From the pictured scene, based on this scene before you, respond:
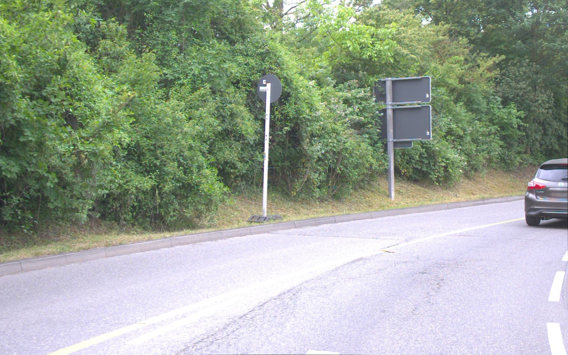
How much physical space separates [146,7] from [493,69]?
64.1ft

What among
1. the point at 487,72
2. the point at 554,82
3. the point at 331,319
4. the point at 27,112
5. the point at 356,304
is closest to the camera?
the point at 331,319

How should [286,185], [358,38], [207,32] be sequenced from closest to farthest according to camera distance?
[207,32], [286,185], [358,38]

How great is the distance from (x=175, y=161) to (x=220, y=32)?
6.12m

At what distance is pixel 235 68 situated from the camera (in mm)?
20849

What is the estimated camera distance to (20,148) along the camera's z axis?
14.4 metres

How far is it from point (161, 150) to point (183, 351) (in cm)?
1083

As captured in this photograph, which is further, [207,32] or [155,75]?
[207,32]

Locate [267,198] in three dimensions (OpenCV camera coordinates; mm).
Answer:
(-349, 595, 24131)

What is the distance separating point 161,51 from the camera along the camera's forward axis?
21.4 m

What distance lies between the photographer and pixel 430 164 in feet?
107

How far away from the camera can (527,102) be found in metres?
40.1

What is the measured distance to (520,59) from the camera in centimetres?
4072

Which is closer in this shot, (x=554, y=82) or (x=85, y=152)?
(x=85, y=152)

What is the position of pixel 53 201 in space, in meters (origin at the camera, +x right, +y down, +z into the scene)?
(-3.85, 0.45, 17.05)

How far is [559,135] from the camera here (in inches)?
1689

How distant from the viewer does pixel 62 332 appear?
28.3 feet

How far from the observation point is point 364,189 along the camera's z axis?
28.6 metres

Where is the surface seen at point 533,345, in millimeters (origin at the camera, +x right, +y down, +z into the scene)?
(2135, 1448, 8616)

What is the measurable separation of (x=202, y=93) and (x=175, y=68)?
1.83 m

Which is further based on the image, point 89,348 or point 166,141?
point 166,141

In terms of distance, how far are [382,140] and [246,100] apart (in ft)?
28.4

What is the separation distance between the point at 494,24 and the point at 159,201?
27.8m
